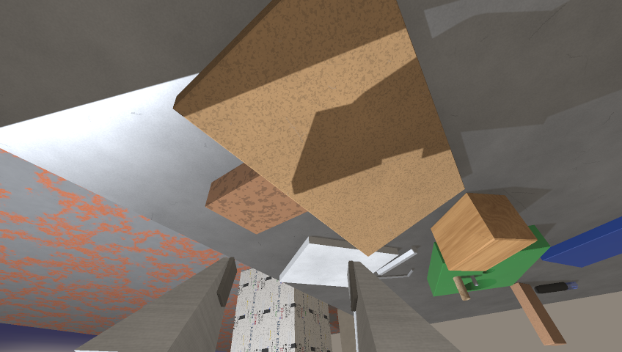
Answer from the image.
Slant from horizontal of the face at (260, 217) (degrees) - 0 degrees
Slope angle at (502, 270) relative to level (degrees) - 0 degrees
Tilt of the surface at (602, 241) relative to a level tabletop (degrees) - 0 degrees
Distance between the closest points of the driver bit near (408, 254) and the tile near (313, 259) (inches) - 0.3 in
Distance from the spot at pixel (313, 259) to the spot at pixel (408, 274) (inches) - 6.0 in
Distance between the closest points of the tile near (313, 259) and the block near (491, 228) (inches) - 1.9 in
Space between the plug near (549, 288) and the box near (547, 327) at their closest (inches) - 0.7 in
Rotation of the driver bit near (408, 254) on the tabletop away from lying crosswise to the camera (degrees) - 65 degrees
